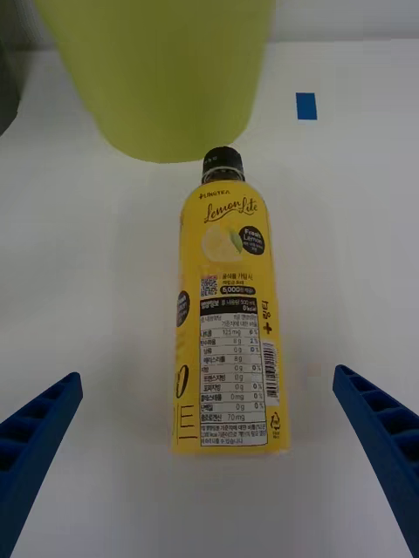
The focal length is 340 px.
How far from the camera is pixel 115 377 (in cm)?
23.2

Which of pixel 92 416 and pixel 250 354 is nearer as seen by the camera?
pixel 250 354

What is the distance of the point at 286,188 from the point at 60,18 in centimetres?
19.7

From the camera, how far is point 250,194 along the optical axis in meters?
0.220

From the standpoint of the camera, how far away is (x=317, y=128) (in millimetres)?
320

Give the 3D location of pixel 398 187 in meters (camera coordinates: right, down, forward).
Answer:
(0.162, -0.079, 0.290)

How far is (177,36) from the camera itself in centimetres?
20.9

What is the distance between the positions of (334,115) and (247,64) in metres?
0.112

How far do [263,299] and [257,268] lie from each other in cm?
1.8

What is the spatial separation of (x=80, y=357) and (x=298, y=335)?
0.154m

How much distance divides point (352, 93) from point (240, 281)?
0.270 meters

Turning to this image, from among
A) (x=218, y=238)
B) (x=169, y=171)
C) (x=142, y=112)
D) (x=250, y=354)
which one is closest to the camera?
(x=250, y=354)

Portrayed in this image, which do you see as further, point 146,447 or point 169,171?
point 169,171

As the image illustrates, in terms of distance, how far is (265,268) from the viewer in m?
0.200

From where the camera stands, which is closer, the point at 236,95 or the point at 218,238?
the point at 218,238

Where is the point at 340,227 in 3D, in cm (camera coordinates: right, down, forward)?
(10.6, -4.2, 27.5)

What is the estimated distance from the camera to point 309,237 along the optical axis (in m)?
0.272

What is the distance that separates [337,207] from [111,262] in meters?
0.190

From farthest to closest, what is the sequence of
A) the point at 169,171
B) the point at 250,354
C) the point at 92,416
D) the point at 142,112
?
the point at 169,171
the point at 142,112
the point at 92,416
the point at 250,354

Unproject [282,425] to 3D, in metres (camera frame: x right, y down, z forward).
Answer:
(0.036, 0.072, 0.168)

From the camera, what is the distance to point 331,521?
195mm

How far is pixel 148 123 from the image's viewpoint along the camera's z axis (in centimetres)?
27.0

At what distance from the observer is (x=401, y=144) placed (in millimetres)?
309
